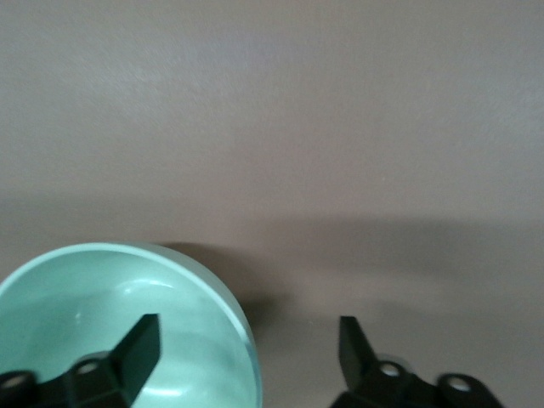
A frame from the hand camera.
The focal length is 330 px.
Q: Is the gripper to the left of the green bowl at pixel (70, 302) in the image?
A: Nope
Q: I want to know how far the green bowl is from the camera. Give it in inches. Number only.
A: 7.1
